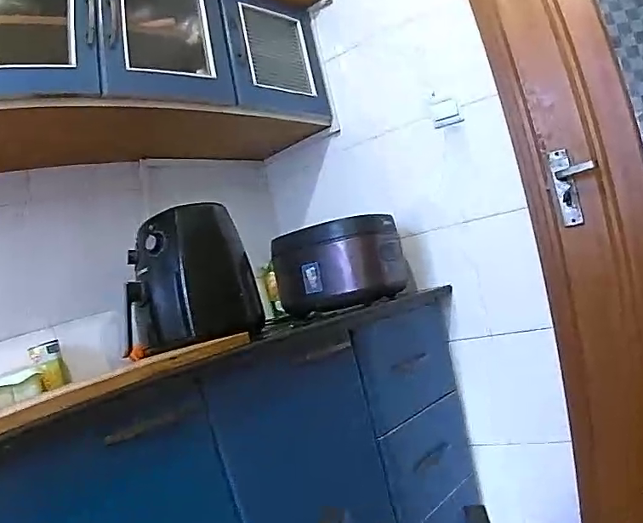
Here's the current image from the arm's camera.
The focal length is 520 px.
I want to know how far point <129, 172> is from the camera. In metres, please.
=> About 1.320 metres from the camera.
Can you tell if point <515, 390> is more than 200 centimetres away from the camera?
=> no
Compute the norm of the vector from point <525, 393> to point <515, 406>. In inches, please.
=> Just about 1.9 inches.
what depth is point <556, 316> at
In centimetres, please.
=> Approximately 113.4 centimetres.
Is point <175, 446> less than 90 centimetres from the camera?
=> yes
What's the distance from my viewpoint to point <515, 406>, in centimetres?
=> About 124.2 centimetres from the camera.
